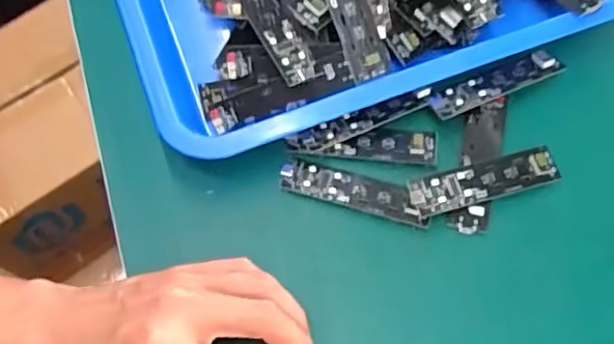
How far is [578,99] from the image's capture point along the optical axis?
0.393 m

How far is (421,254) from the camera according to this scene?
1.202 ft

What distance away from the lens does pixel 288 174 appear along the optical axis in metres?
0.382

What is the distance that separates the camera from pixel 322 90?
0.377 metres

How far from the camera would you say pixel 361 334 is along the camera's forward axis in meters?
0.359

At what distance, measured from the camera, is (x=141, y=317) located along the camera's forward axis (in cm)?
29.6

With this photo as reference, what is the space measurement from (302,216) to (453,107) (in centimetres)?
11.3

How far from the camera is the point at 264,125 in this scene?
1.200ft

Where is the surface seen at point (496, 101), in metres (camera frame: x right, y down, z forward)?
(0.117, -0.044, 0.390)

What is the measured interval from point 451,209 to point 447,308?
56mm

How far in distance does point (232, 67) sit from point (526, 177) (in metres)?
0.190

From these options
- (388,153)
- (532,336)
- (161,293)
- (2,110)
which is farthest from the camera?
(2,110)

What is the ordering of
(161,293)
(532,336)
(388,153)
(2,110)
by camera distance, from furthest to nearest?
(2,110) → (388,153) → (532,336) → (161,293)

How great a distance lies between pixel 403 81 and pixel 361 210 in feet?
0.265

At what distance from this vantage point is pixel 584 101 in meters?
0.392

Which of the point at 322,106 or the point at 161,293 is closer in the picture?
the point at 161,293

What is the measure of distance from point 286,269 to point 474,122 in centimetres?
14.6

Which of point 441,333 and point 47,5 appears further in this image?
point 47,5

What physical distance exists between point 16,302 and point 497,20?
0.318m

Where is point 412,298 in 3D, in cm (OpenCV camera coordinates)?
(6.0, 7.3, 36.0)

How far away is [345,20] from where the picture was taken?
37.6 centimetres

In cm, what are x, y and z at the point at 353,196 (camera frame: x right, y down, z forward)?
(2.7, 1.5, 37.6)

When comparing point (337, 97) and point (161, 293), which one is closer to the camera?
point (161, 293)
